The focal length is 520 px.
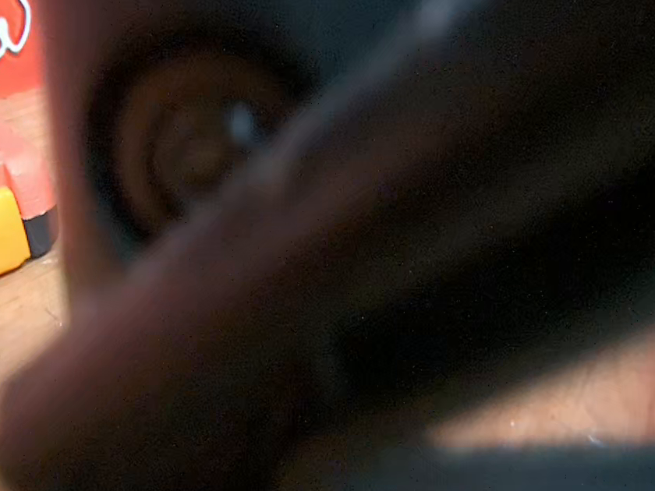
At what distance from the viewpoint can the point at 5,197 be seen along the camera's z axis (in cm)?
24.7

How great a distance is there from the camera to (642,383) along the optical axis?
0.256 metres

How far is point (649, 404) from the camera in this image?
0.805 feet

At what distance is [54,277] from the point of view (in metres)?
0.270

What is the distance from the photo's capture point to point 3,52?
0.499m
